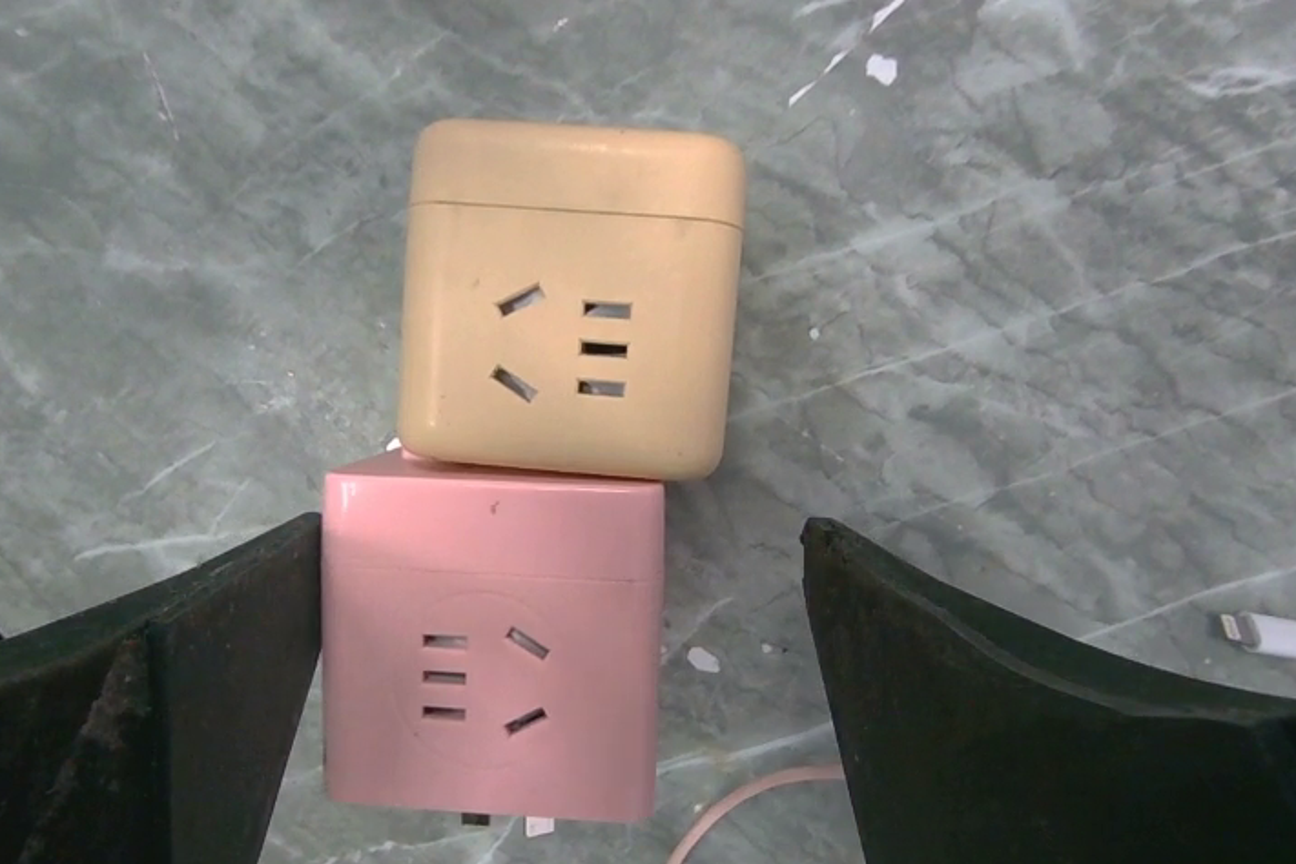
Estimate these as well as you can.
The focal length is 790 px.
Pick the farther one: the beige cube at pixel [569, 301] or the grey marble table at pixel [82, 274].

grey marble table

What's the camera's distance to the white connector at pixel [1275, 635]? Give it in centimeters.

17.5

Width across the pink cube at pixel [493, 638], please. Give it in centimeters.

5.7

